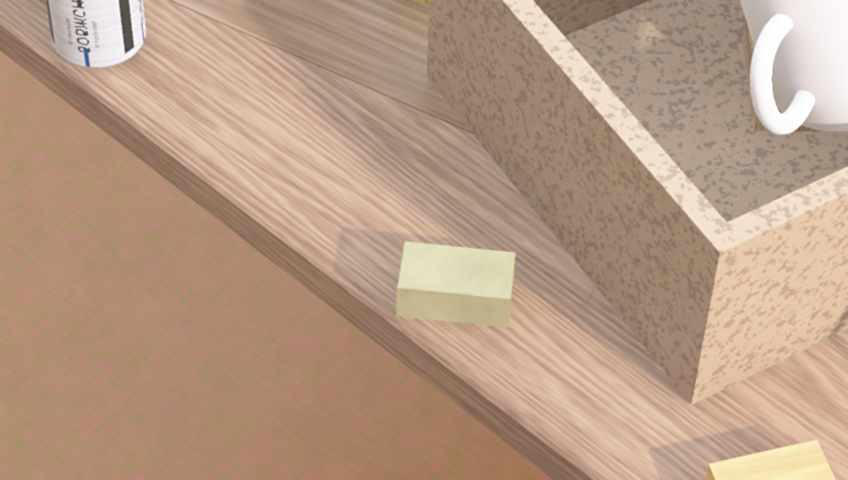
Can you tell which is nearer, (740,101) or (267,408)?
(740,101)

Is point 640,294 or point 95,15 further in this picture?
point 95,15

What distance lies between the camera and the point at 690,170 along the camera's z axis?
4.035 feet

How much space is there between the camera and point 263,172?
4.031ft

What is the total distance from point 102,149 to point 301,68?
79.4 cm

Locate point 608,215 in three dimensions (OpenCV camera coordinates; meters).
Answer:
(0.092, -0.012, 1.133)

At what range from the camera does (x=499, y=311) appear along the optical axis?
3.785 ft

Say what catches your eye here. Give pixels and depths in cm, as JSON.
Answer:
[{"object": "block", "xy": [455, 284], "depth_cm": 115.0}]

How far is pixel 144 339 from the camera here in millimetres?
1906

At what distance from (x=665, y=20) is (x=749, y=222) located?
0.276m

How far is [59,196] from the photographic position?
2005mm

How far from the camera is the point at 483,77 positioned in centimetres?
120.4

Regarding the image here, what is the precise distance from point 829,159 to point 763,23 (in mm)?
166

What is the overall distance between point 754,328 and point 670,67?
22.0 centimetres

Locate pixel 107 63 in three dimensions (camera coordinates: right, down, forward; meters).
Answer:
(-0.177, -0.099, 1.269)

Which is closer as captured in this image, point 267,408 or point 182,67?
point 182,67

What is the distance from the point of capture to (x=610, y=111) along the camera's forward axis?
1.097m

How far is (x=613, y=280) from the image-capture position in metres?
1.158
